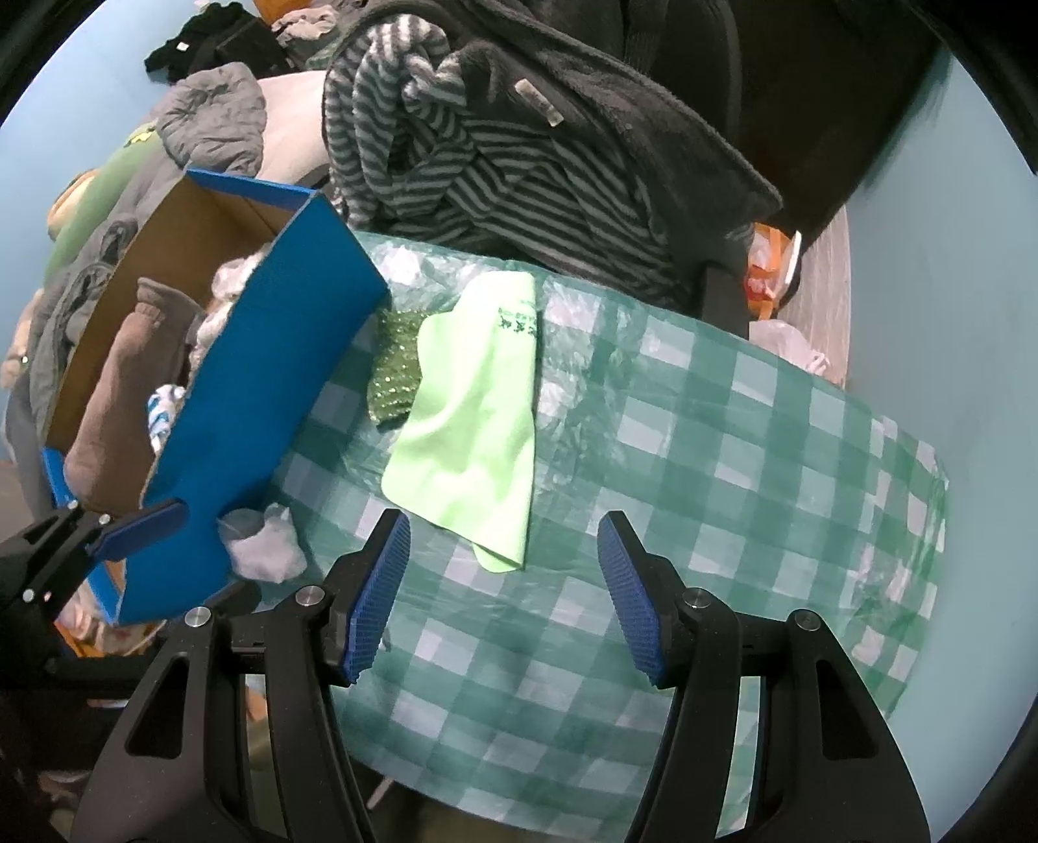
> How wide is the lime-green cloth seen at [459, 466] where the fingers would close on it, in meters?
0.077 meters.
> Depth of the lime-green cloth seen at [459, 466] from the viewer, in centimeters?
24.5 centimeters.
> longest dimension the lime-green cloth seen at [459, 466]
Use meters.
0.167 meters.
